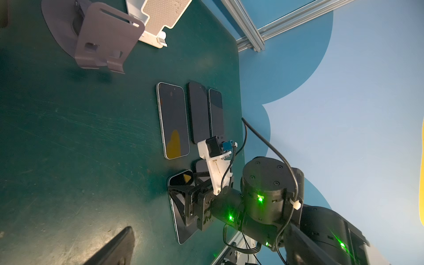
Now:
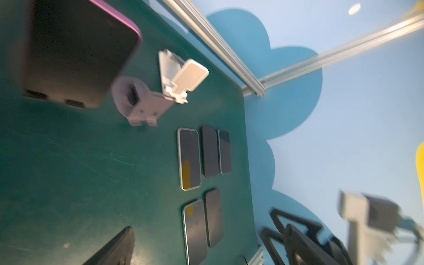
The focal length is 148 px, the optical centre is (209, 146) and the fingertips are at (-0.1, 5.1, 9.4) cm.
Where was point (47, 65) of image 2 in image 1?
out of view
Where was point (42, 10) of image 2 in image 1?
out of view
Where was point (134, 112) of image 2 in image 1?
[80, 45]
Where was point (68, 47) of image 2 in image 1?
out of view
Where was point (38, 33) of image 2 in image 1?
out of view
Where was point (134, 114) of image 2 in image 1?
[83, 51]
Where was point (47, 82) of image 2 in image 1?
out of view
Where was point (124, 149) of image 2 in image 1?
[77, 105]
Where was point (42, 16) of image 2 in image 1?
out of view
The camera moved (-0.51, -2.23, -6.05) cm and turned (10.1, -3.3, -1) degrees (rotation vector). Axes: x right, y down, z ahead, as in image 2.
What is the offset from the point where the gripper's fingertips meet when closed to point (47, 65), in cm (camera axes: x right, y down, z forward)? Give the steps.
Same point in image 1: out of view, so can't triangulate
Depth ≈ 14.4 cm
Right of the camera ≈ -15.6 cm
Down from the camera ≈ -7.4 cm
Offset = (right, down, depth) - fingertips = (-15.6, -7.4, 14.4) - (-0.1, 5.1, 9.4) = (-15.5, -12.5, 5.0) cm
If I closed now, would that point be between the fingertips? no
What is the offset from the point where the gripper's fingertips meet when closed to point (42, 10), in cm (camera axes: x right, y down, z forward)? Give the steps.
Same point in image 1: out of view, so can't triangulate
Depth ≈ 10.7 cm
Right of the camera ≈ -11.9 cm
Down from the camera ≈ -9.2 cm
Offset = (right, down, depth) - fingertips = (-11.9, -9.2, 10.7) - (-0.1, 5.1, 9.4) = (-11.8, -14.3, 1.3) cm
If I closed now, would that point be between the fingertips? no
